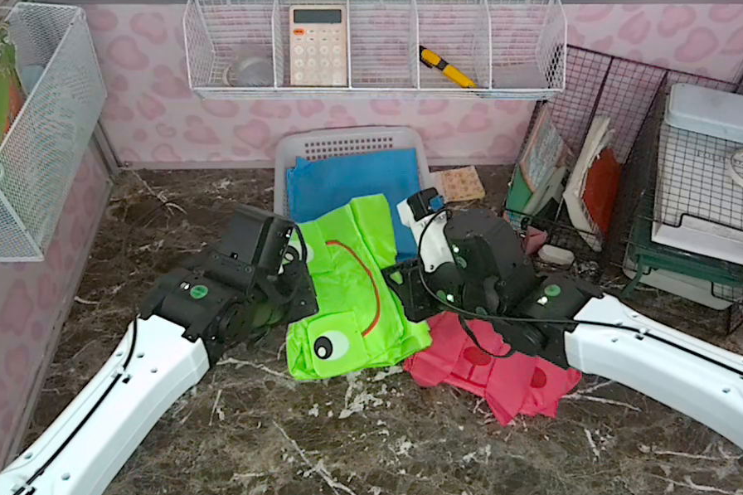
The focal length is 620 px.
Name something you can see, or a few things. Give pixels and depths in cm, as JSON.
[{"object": "white calculator", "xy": [318, 51], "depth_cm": 95.9}, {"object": "white plastic lidded box", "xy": [714, 188], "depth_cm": 90.7}, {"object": "green booklets in basket", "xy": [1, 87], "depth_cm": 74.3}, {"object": "books in black rack", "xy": [593, 192], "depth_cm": 107.6}, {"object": "black wire rack", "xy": [697, 197], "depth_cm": 89.8}]
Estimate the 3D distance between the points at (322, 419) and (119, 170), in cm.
67.7
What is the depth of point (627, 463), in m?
0.863
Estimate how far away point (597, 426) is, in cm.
89.4
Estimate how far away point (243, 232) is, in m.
0.597
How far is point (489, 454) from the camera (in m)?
0.873
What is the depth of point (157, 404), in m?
0.497
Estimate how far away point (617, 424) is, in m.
0.897
